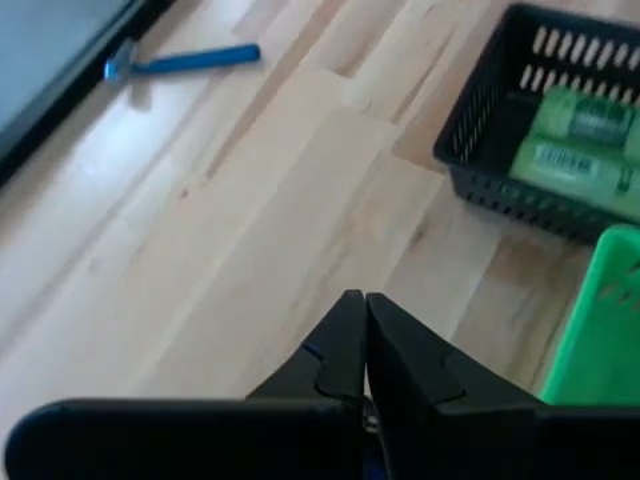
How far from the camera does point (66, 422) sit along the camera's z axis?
0.114 feet

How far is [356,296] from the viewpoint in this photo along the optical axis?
4.04 inches

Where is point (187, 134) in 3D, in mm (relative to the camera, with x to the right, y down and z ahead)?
(-94, -75, 307)

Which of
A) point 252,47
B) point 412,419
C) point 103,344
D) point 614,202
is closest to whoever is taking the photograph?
point 412,419

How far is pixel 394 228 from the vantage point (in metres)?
0.252

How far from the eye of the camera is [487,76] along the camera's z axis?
232mm

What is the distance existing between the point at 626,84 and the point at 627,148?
41 millimetres

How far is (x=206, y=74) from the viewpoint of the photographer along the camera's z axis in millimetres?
329

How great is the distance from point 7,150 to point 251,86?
18.0cm

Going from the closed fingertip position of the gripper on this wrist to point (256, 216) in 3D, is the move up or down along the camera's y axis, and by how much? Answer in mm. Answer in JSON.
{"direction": "up", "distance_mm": 34}

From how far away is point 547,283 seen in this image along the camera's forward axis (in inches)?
8.85

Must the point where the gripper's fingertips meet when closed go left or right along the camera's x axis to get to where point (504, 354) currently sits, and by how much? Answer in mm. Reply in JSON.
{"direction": "right", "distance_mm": 82}

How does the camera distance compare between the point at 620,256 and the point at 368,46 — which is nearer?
the point at 620,256

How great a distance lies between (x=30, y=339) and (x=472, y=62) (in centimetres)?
33.5

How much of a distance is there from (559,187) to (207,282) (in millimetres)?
199

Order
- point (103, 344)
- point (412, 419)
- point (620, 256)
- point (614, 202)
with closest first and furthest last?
1. point (412, 419)
2. point (620, 256)
3. point (614, 202)
4. point (103, 344)

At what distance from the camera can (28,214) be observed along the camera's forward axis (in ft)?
0.984

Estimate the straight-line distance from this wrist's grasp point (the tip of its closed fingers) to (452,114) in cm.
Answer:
14.3

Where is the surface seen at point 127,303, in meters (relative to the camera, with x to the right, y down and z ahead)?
(-0.116, 0.038, 0.259)

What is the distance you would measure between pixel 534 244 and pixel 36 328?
0.296 meters

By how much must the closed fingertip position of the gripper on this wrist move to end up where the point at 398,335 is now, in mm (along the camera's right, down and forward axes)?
(4, -2, -30)

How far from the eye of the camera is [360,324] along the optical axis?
86 mm

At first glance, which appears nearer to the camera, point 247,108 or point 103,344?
point 103,344

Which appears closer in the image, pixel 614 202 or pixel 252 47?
pixel 614 202

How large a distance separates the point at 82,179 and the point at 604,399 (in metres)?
0.339

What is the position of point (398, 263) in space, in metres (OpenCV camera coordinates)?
(0.044, 0.013, 0.243)

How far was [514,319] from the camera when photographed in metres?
0.220
